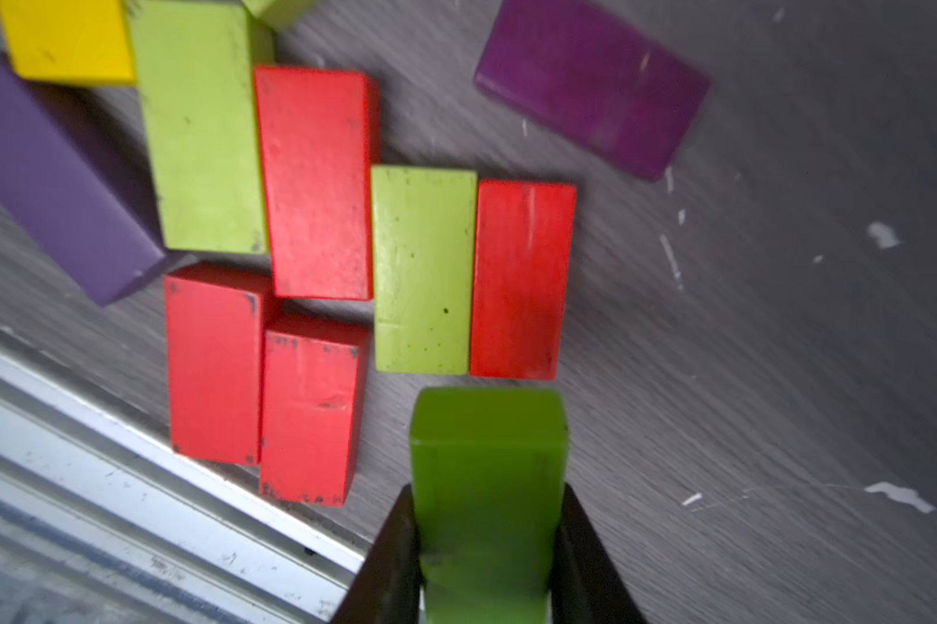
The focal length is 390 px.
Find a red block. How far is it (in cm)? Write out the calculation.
Position in the image: (520, 279)
Edges: (474, 277), (566, 282)
Size in the image = √((566 - 474)² + (282 - 277)²) = 92 px
True size ≈ 2.8 cm
Distance = focal length · true size / size in the image = 390 · 2.8 / 92 = 11.9 cm
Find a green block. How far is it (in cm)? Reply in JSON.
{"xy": [489, 446], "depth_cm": 7.2}
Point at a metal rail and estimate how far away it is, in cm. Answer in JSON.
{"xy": [107, 458], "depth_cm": 14.9}
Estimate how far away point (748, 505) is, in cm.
15.7
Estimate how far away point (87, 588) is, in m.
0.164
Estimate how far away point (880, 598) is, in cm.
17.3
